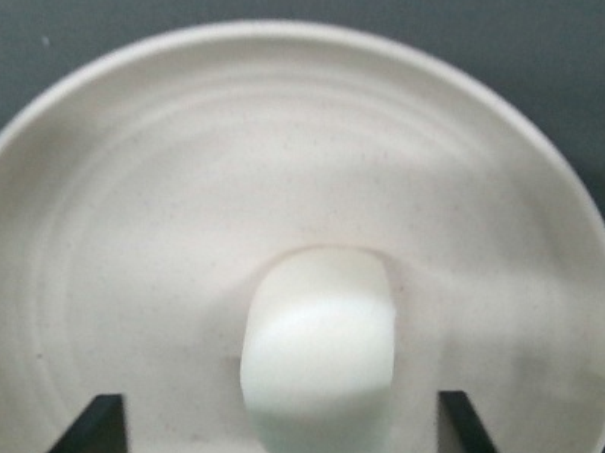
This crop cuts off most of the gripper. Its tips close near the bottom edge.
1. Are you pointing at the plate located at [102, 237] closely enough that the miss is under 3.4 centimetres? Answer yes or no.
No.
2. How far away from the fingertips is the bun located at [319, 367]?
Around 2.8 centimetres, I'd say.
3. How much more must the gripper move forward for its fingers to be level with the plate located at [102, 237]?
The plate located at [102, 237] is 2.0 centimetres ahead.
